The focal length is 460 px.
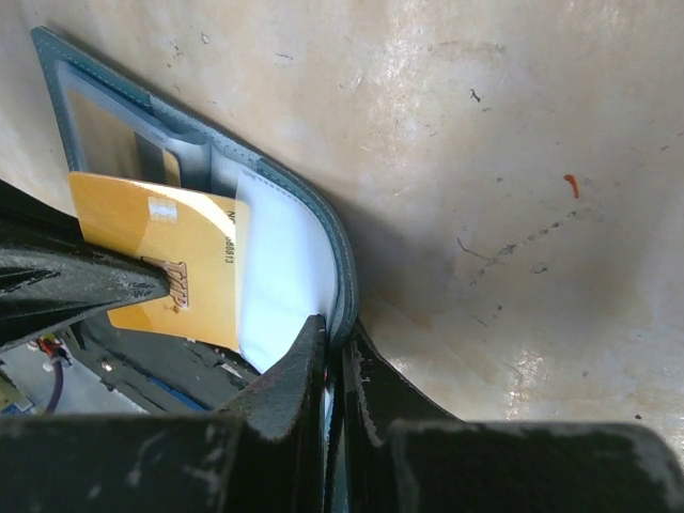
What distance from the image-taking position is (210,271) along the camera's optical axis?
0.534ft

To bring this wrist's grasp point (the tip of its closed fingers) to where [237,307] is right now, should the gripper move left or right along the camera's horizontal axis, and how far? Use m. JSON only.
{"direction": "left", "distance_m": 0.037}

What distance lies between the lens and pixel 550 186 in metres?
0.090

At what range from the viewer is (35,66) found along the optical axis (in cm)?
18.4

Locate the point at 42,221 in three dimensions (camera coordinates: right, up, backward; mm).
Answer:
(-98, 11, -152)

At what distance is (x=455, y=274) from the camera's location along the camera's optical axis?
0.378ft

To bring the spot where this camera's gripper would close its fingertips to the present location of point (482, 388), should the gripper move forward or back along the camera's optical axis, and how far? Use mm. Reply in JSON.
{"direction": "back", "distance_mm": 19}

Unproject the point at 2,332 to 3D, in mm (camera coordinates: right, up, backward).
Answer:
(-121, -27, -164)

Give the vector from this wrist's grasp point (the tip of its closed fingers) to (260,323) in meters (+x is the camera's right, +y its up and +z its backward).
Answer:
(-0.028, -0.003, -0.021)

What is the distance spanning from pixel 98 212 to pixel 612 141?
0.480ft

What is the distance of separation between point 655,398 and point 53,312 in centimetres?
18.7

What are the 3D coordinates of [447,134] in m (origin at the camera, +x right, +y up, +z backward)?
(0.022, 0.026, -0.097)

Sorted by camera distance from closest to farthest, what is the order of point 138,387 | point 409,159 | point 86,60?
point 409,159 < point 86,60 < point 138,387

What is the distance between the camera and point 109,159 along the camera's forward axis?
0.162m

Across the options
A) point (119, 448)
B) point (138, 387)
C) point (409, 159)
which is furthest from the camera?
point (138, 387)

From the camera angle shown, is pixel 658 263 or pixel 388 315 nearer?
pixel 658 263

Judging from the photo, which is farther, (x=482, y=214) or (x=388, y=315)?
(x=388, y=315)

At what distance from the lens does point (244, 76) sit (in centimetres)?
12.2

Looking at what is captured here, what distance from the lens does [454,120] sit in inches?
3.73

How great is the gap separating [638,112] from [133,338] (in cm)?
27.8

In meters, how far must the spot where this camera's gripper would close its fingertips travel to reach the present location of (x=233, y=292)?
0.042

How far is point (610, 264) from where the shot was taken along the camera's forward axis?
0.091 metres

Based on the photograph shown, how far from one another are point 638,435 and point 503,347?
0.089 m

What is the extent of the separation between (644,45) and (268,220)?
0.101m

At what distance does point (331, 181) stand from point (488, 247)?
4.4 centimetres

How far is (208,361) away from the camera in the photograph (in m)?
0.232
